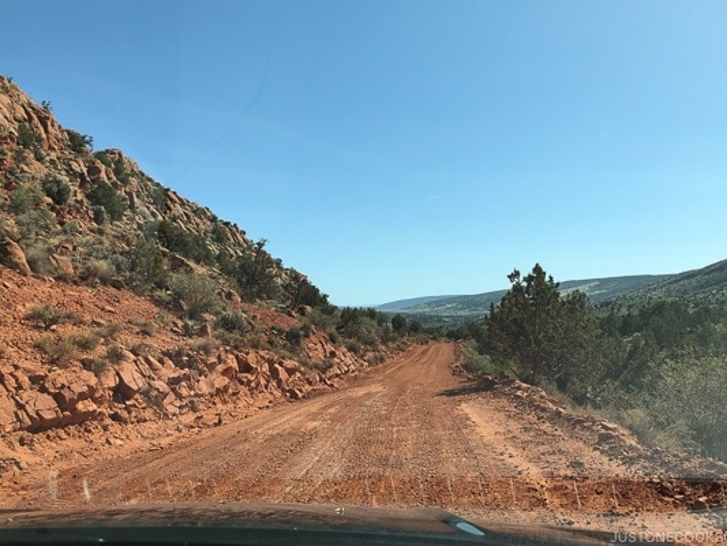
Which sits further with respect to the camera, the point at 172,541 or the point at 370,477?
the point at 370,477

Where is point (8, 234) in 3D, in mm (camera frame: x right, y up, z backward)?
(-12202, 1335, -20186)

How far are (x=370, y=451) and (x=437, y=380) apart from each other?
1821 centimetres

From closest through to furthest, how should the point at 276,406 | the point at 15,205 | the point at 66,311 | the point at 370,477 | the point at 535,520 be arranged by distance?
the point at 535,520
the point at 370,477
the point at 66,311
the point at 276,406
the point at 15,205

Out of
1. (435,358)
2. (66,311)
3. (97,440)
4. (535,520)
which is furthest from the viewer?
(435,358)

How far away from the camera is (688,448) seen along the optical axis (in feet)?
36.0

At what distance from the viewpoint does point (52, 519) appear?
570 cm

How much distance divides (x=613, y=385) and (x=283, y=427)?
2006 centimetres

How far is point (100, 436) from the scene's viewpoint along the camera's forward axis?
12921 millimetres

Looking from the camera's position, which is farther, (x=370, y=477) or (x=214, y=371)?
(x=214, y=371)

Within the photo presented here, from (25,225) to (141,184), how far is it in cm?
2712

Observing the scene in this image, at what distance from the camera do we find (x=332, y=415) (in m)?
17.5

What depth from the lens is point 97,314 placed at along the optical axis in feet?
59.3

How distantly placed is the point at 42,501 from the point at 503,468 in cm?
728

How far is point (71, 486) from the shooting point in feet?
32.2

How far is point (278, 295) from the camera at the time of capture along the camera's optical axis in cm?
4117

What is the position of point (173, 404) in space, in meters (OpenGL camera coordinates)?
(-5.24, -3.64, -16.07)

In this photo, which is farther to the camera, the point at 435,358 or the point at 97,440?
the point at 435,358

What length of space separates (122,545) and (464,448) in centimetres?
838

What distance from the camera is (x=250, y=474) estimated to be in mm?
10291

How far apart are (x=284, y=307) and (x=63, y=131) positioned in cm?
2170

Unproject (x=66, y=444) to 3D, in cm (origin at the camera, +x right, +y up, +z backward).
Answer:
(-609, -351, -1198)

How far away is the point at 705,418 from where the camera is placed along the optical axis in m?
11.3
